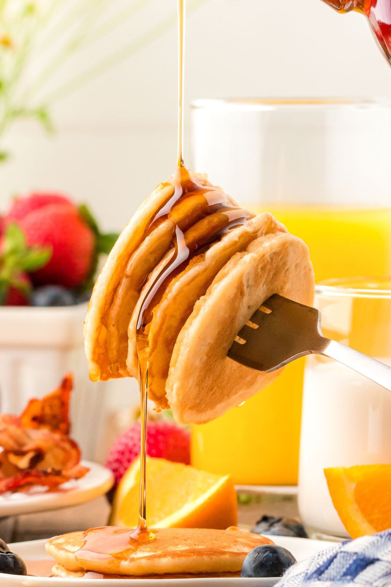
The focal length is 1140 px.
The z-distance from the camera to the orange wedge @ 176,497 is 55.0 centimeters.
